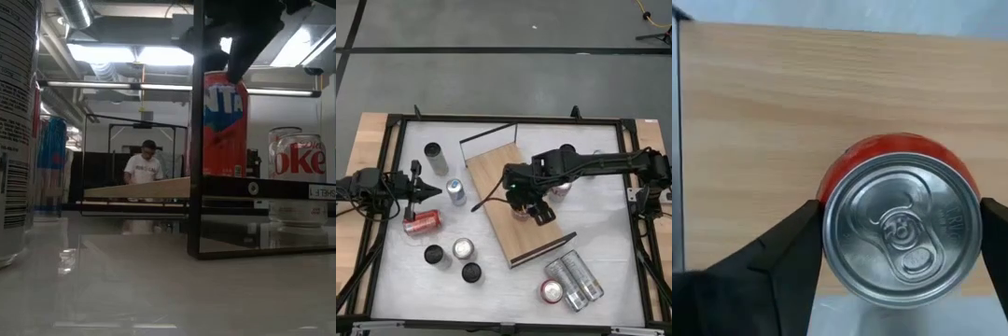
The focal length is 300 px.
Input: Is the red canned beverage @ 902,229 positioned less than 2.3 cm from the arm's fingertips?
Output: Yes
